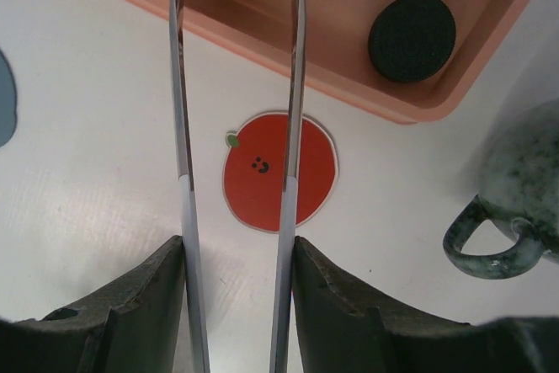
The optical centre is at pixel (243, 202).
Input: Find the displacement vector from the gripper fingertips to the dark round pastry, in inches, with components along the camera axes, x right, y down, z forward.
Output: 3.8, -4.3, 2.1
Input: The green mug's position minus the fingertip position, in camera axes x right, y down, z forward, units of inches: what is it?
Output: 5.9, -0.7, 1.3
